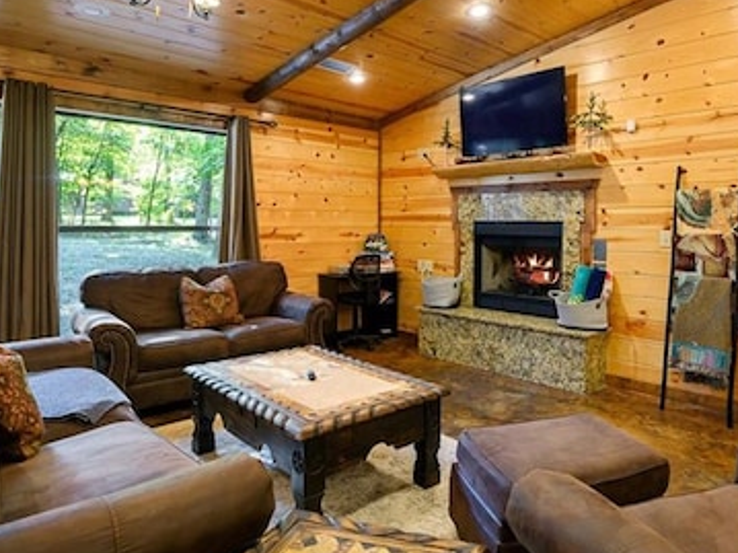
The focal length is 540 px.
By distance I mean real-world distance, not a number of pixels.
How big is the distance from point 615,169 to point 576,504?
129 inches

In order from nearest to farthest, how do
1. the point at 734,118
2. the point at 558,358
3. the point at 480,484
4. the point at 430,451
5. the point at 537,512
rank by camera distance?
1. the point at 537,512
2. the point at 480,484
3. the point at 430,451
4. the point at 734,118
5. the point at 558,358

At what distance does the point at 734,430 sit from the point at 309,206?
402 cm

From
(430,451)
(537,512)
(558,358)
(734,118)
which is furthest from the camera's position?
(558,358)

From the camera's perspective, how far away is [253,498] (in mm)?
1465

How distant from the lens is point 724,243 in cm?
321

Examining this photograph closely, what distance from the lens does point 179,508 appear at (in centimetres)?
138

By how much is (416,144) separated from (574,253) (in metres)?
2.13

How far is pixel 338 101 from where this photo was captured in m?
5.29

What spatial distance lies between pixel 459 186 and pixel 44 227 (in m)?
3.29

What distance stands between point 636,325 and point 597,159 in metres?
1.27

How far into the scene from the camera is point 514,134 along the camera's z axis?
14.3 ft

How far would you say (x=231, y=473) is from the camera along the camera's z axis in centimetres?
148

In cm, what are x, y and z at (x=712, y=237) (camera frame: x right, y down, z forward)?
(227, -26, 326)

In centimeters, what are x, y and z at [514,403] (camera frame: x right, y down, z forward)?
(102, 85, 366)

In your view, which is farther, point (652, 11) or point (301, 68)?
point (301, 68)

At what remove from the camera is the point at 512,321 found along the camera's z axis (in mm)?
4275

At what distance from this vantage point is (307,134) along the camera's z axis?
5.38m

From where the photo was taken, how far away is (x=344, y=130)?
563 centimetres

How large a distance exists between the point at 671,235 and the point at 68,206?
4.49 metres

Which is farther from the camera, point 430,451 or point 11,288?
point 11,288

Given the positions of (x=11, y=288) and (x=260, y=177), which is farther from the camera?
(x=260, y=177)

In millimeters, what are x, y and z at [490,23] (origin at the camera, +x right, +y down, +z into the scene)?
(935, -1936, 3836)
